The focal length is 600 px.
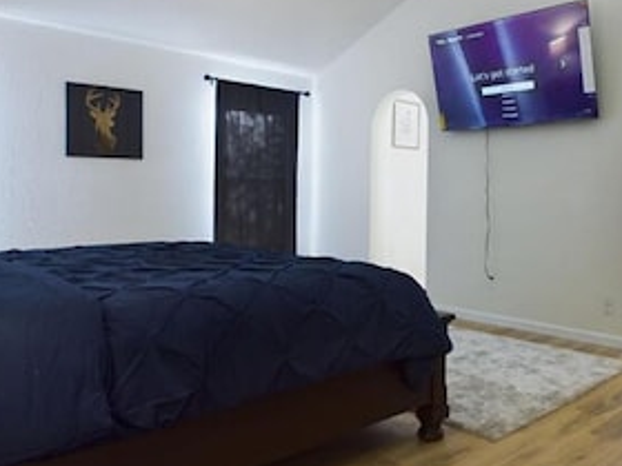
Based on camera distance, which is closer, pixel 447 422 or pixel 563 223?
pixel 447 422

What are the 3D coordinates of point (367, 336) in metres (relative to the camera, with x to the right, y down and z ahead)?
(0.23, 0.37, 2.24)

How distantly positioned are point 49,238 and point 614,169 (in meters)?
3.93

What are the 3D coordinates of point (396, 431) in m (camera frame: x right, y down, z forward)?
(0.39, 0.85, 2.63)

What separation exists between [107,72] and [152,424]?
369cm

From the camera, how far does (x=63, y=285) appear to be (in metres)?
1.99

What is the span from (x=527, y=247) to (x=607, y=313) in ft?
2.42

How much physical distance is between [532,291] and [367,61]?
258cm

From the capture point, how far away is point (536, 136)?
4.14 m

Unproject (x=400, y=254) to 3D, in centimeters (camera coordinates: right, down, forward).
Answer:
(105, 23, 671)

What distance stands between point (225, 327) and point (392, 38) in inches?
155

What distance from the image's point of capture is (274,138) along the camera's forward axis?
18.7 ft

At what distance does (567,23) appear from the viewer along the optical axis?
12.4 feet

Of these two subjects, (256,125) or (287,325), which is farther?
(256,125)

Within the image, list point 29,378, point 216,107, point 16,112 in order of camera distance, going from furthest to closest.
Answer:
point 216,107
point 16,112
point 29,378

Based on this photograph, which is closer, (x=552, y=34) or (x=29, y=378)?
(x=29, y=378)

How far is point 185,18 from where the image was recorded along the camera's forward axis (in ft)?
15.7

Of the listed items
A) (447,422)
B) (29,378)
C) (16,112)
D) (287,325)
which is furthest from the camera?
(16,112)

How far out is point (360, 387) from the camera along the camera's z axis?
90.3 inches

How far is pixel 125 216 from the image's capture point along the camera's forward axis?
16.4 feet

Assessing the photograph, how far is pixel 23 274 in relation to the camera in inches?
88.2

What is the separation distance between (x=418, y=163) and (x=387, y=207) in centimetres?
94

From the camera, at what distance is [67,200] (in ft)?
15.4
